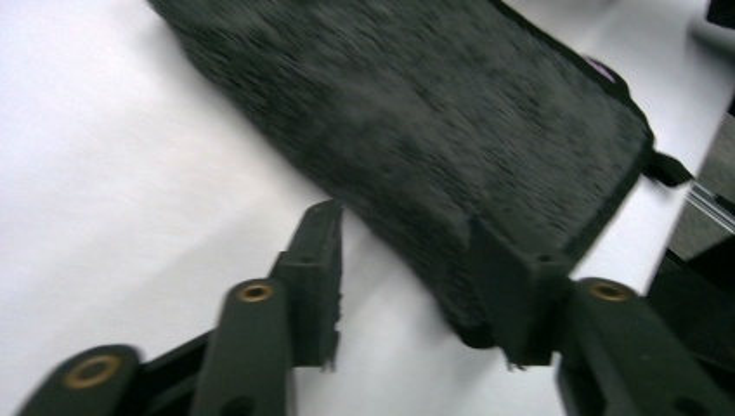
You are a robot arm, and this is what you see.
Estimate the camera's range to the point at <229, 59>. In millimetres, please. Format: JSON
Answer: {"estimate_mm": 149}
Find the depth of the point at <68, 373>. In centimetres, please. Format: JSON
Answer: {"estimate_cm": 5.3}
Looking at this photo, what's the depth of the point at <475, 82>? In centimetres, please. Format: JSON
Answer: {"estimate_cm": 17.1}
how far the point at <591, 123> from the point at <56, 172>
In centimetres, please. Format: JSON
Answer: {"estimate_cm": 22.0}
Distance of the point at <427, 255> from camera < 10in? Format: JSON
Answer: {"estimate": true}
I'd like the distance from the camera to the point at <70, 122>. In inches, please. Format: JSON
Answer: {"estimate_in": 5.5}
